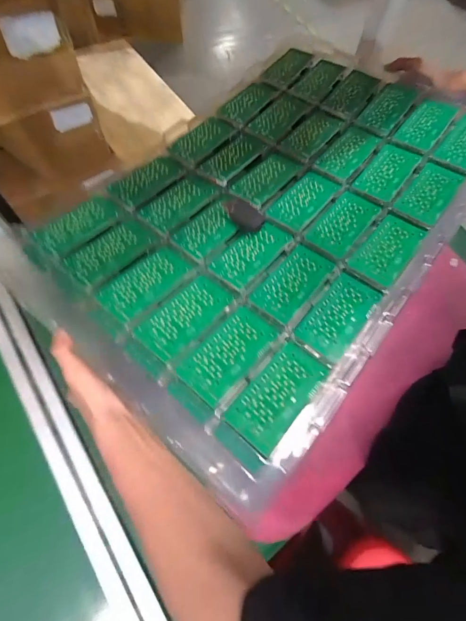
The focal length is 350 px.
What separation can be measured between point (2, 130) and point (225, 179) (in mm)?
793

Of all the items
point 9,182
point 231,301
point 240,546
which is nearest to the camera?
point 240,546

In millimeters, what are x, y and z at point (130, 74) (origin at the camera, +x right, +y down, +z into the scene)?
(-531, -1252, 1768)

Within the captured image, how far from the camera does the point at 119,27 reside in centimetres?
201.7

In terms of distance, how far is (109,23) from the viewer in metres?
1.966

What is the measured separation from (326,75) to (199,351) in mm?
527

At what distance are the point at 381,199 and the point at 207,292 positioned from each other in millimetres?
276

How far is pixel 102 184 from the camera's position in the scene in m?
1.201

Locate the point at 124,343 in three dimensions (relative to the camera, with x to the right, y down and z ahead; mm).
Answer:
(-118, 32, 418)

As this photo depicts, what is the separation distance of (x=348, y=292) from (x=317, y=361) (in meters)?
0.095

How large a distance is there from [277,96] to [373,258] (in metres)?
0.350

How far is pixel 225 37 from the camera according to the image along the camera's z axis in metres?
2.148

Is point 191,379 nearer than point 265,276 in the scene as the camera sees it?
Yes

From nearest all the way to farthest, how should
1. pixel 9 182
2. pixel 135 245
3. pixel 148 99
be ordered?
pixel 135 245, pixel 9 182, pixel 148 99

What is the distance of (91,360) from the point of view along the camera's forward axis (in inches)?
16.72

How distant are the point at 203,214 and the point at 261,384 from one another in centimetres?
24.9

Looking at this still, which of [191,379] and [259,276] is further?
[259,276]

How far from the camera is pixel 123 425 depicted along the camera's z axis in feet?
1.221

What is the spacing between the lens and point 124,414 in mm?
381

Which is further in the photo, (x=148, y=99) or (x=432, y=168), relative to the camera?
(x=148, y=99)

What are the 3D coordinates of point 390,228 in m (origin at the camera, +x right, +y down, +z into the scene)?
(0.217, -0.113, 0.435)

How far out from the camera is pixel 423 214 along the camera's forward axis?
430mm

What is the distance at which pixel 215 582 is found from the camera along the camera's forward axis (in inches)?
10.61
